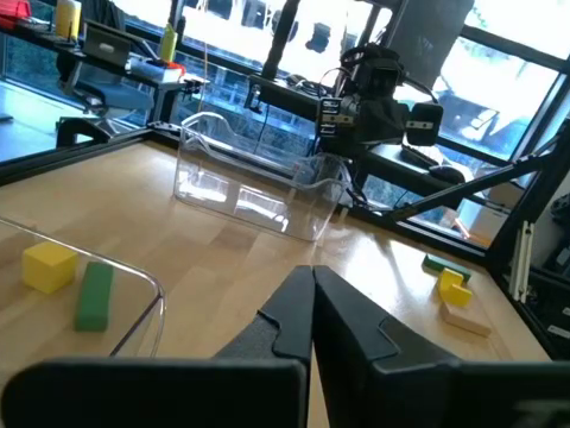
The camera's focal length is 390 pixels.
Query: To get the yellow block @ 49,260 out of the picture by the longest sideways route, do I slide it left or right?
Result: right
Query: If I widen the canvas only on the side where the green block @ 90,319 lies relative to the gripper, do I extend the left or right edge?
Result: left
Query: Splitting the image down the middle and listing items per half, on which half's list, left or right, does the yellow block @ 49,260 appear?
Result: left
